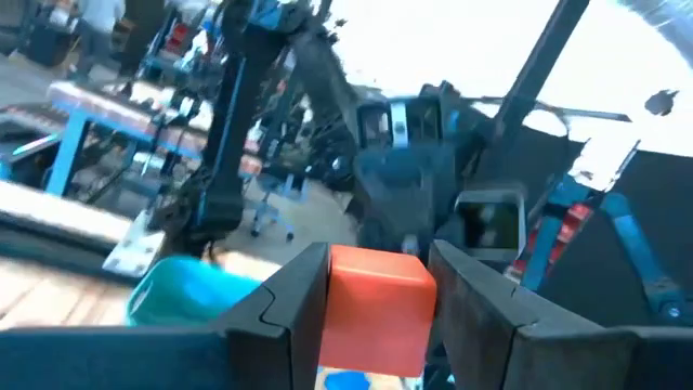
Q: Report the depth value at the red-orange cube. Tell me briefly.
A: Its depth is about 9 cm.
